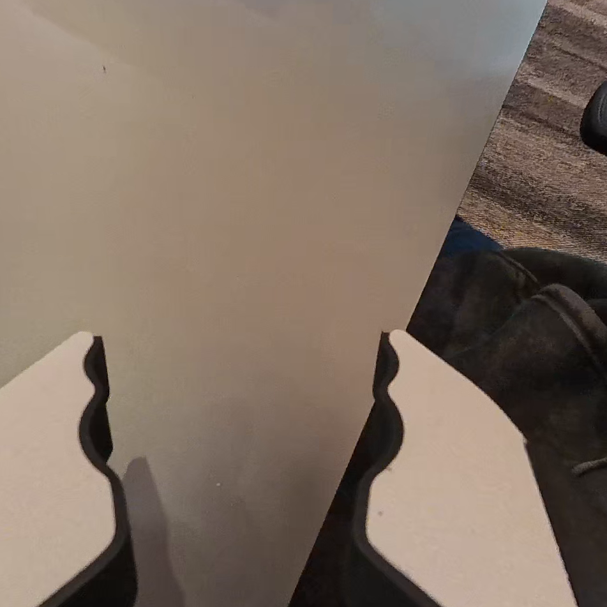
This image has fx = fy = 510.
<question>distance from camera to pixel 290,133?</question>
<answer>About 265 mm</answer>
<question>Hey, which is nearer the camera, pixel 319,254 or pixel 579,517?</question>
<answer>Pixel 579,517</answer>
<question>Guess how far pixel 222,168 is from the lens.</question>
<answer>About 244 mm</answer>
<question>At what distance from the camera does pixel 204,505 appear?</question>
<answer>About 161 mm</answer>
<question>Work out how far pixel 425,67 is from the camera's viewpoint.</question>
<answer>About 315 mm</answer>
